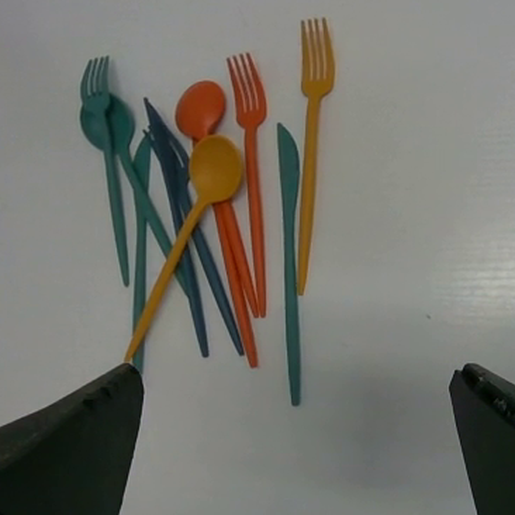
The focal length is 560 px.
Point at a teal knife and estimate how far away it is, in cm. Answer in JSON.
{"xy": [290, 256], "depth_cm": 36.4}
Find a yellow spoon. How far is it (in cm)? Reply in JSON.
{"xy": [215, 169], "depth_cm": 36.9}
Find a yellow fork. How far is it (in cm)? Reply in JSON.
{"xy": [317, 45], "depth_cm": 36.4}
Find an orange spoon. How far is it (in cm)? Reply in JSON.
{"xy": [201, 104], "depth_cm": 38.5}
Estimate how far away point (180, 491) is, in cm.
39.0
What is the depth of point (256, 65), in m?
0.381
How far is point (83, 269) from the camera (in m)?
0.428
